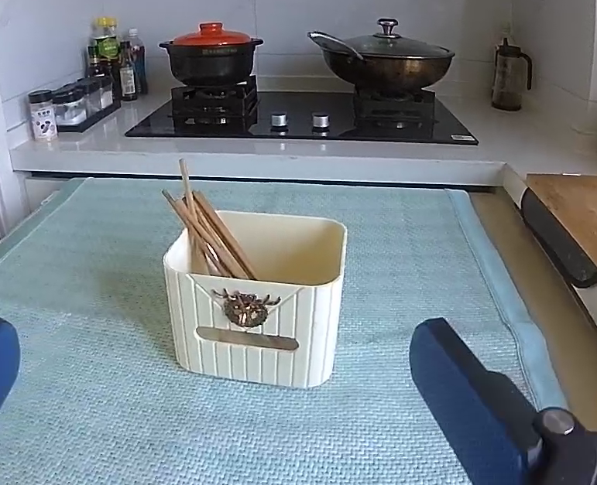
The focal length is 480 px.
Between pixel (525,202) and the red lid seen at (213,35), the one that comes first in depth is pixel (525,202).
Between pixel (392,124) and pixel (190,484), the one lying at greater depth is pixel (392,124).
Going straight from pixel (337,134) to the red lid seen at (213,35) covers 377 mm.
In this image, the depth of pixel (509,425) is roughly 86 mm.
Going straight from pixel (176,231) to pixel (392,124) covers 555 mm.
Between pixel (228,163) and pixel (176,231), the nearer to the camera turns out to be pixel (176,231).
